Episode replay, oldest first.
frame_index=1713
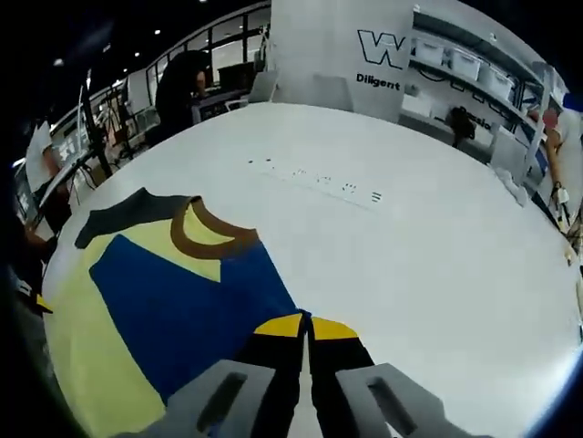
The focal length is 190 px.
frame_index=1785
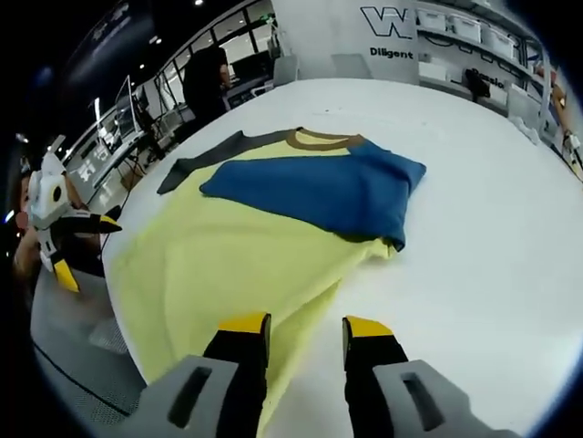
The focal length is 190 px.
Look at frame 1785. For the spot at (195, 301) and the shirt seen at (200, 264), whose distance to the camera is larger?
The shirt seen at (200, 264)
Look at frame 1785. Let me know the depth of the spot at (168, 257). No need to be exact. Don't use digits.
Eight inches
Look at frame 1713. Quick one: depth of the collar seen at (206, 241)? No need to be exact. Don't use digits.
Eight inches
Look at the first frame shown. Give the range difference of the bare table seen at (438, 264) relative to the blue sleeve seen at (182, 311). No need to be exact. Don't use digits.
Two inches
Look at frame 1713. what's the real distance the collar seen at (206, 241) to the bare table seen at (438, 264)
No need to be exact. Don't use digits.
Eleven inches
